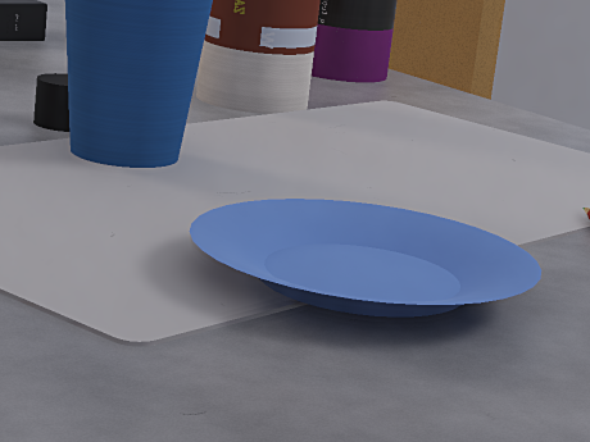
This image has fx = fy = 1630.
### How far from the camera would you say the plate @ (364, 255) is? Reply in plain English.
Close to 75.7 centimetres.

### Out of the cup @ (134, 46) and pixel (484, 281), which is closer in? Reply in plain English.
Pixel (484, 281) is the nearer one.

### What's the z-distance of pixel (13, 40) from the camera? Reply in plain English.
I'd say 122.7 centimetres.

### What's the range from the camera to pixel (27, 64)? Reply in plain English.
It's 114.5 centimetres away.

### Let me check the distance from the plate @ (364, 255) to the cup @ (134, 46). Reply in plain English.
roughly 18.9 centimetres

### Need to know the nearer one: pixel (382, 147) or pixel (379, 30). Reply in plain English.
That would be pixel (382, 147).

### From where the camera stands, is pixel (407, 231) or pixel (536, 139) closer? Reply in plain English.
Pixel (407, 231) is nearer.

### how far between pixel (13, 40) and pixel (407, 231)
Reply in plain English.
Approximately 53.7 centimetres.

